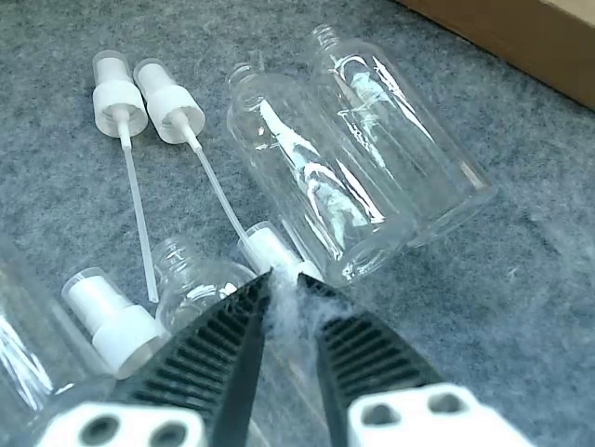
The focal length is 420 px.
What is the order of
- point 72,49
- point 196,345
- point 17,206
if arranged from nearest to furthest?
point 196,345, point 17,206, point 72,49

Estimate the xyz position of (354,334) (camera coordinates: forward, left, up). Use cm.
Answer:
(10.4, -1.4, -2.8)

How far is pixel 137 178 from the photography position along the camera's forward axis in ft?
0.662

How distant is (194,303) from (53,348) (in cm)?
6.4

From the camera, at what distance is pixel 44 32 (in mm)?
242

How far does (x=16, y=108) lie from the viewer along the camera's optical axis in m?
0.220

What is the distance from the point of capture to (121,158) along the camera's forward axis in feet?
0.678

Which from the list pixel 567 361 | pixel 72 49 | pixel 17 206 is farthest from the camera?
pixel 72 49

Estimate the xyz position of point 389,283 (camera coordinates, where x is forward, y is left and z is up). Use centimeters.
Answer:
(18.1, -3.9, -2.6)

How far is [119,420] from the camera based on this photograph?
2.93 inches

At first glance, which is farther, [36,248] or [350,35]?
[350,35]

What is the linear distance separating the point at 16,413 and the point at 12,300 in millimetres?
46

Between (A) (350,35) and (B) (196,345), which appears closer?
(B) (196,345)

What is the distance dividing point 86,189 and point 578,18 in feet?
0.783

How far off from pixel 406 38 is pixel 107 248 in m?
0.193

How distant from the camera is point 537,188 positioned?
0.654 ft

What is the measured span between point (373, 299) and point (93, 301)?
4.39 inches

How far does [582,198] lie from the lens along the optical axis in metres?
0.197

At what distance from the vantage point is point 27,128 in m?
0.214

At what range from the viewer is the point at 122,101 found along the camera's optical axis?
0.197 meters

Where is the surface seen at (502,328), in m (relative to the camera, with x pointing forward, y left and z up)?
(0.173, -0.084, -0.043)

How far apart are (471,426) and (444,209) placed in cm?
13.3

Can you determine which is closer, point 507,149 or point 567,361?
point 567,361
